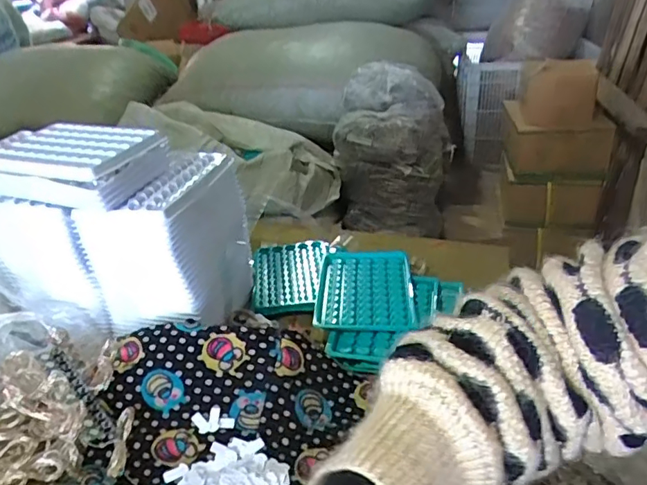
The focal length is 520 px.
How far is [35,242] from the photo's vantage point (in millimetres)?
438

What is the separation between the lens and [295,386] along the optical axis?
1.330 ft

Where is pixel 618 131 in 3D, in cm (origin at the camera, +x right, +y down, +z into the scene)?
(92.0, -34.7, 161.7)

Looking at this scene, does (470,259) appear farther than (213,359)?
Yes

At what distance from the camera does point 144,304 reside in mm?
448

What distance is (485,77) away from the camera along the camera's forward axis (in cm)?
273.4

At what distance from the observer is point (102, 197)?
1.296 ft

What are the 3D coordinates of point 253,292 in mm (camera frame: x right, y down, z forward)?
(-75, 54, 561)

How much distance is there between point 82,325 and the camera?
1.537 ft

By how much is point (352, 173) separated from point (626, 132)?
907mm

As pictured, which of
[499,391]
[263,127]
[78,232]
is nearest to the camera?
[499,391]

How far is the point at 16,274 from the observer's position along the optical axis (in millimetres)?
465

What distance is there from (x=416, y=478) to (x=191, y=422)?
0.215 m

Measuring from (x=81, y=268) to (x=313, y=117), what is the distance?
5.875 ft

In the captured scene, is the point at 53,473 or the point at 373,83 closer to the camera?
the point at 53,473

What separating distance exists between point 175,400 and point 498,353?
248 mm

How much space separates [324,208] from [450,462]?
1.689 m

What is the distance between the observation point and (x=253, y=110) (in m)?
2.491

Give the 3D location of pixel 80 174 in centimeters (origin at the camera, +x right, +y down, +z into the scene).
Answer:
(-18.1, -5.0, 38.5)

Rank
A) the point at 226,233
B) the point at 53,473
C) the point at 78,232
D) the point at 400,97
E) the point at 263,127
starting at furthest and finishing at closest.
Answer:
the point at 263,127 → the point at 400,97 → the point at 226,233 → the point at 78,232 → the point at 53,473

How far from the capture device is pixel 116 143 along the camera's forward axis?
1.421 feet

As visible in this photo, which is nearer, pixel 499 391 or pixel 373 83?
pixel 499 391

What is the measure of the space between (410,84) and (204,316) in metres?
1.590
